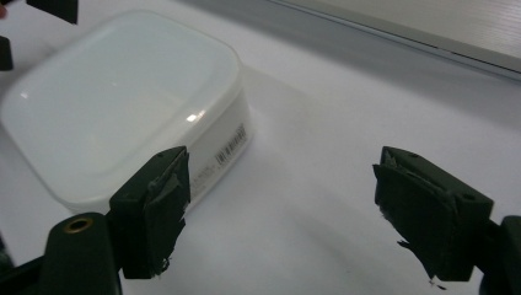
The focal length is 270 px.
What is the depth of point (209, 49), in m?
0.16
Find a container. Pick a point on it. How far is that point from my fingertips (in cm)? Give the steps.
Where the fingertips would meet: at (280, 167), depth: about 11.2 cm
Container: at (123, 105), depth: about 14.9 cm
Forward = object depth - fingertip depth = 14.9 - 11.2 = 3.7 cm
Right of the fingertips: about -8.6 cm
Down from the fingertips: about -3.3 cm
Straight-line distance = sqrt(forward^2 + right^2 + down^2) = sqrt(3.7^2 + (-8.6)^2 + (-3.3)^2) = 9.9 cm
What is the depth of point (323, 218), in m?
0.16
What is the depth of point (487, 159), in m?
0.16
